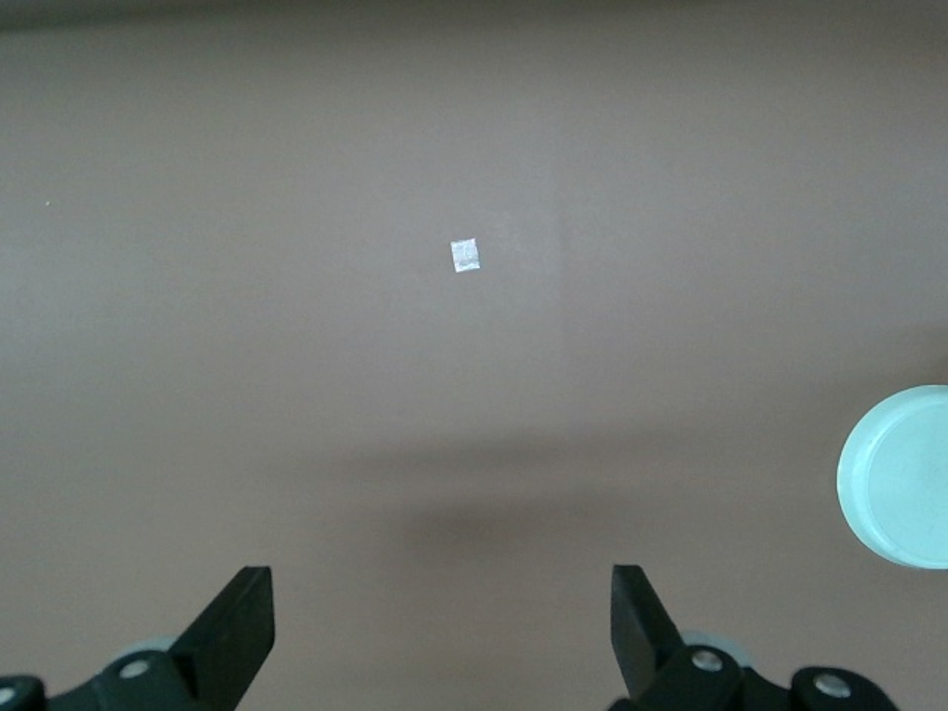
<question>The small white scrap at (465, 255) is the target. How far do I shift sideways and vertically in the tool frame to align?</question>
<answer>It's 0.1 in to the left and 5.1 in up.</answer>
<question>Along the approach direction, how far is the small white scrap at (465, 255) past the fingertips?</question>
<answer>Still 15.9 in.</answer>
